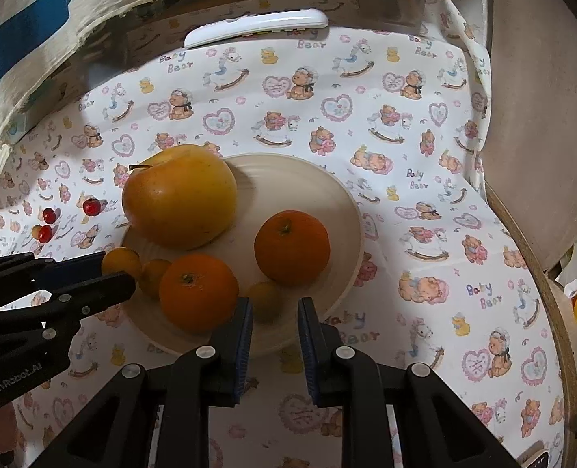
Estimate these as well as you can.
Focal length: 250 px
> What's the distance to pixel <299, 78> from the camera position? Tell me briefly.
Maybe 8.7 in.
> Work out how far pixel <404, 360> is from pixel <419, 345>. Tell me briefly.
0.7 in or so.
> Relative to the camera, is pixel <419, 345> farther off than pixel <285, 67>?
no
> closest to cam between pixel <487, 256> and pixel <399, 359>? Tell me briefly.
Pixel <399, 359> sits closer.
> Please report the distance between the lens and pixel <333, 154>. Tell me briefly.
10.9 in from the camera.
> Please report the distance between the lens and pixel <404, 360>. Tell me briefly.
5.3 in from the camera.
